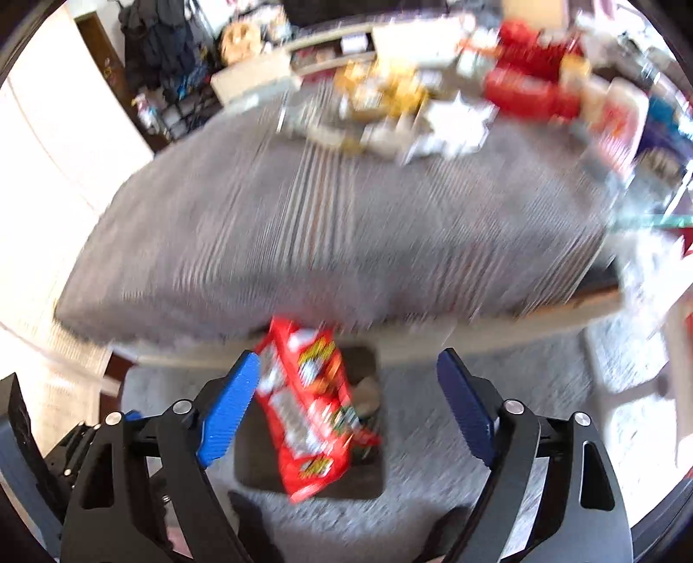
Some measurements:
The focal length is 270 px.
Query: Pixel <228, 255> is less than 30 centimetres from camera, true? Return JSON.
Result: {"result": true}
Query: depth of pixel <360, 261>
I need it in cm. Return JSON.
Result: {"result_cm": 19.1}
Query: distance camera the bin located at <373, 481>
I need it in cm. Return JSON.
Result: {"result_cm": 22.7}
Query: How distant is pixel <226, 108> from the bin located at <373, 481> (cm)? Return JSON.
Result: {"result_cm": 176.7}
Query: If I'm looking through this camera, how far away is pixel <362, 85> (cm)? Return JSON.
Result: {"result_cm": 23.1}
